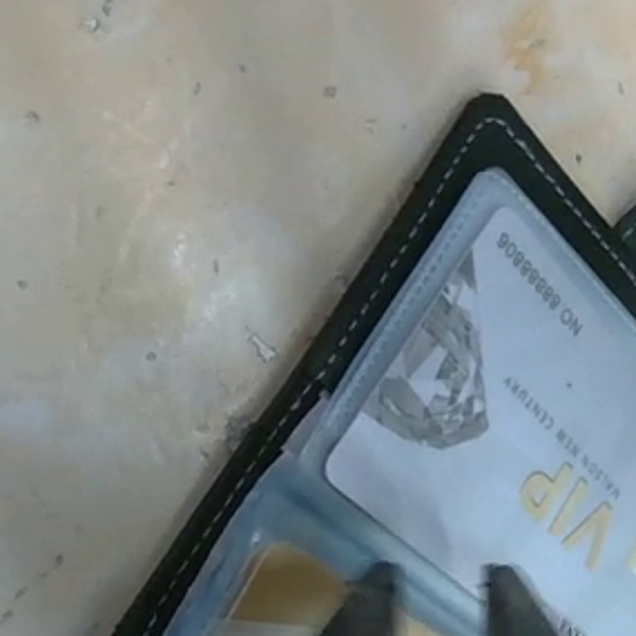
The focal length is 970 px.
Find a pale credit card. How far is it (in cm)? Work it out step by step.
Location: (532, 451)
Endpoints: (464, 586), (632, 323)
Apparent size = √((632 − 464)² + (586 − 323)²) = 312 px
True size ≈ 5.8 cm
Distance = focal length × true size ÷ apparent size = 970 × 5.8 ÷ 312 = 18.0 cm
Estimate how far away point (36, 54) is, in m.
0.121
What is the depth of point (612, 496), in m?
0.185
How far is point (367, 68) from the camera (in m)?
0.149
